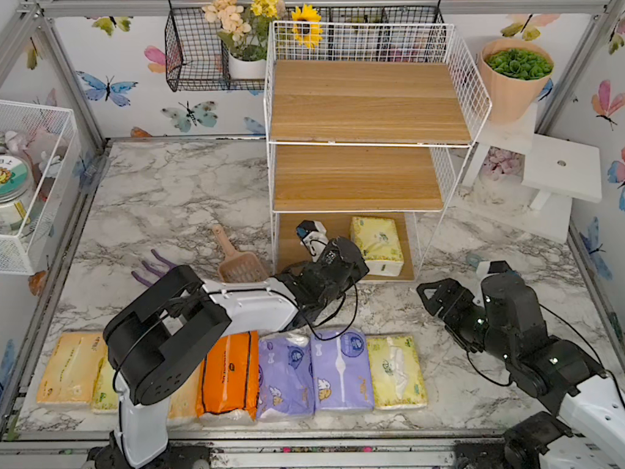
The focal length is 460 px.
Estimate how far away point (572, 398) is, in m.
0.54
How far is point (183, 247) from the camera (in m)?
1.03
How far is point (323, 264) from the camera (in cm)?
71.0
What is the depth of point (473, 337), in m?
0.69
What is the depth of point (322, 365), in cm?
81.1
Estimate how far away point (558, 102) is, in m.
1.13
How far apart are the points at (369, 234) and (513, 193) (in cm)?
38.6
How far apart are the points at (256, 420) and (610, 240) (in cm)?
85.6
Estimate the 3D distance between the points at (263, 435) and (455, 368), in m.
0.37
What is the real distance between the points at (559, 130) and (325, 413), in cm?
91.7
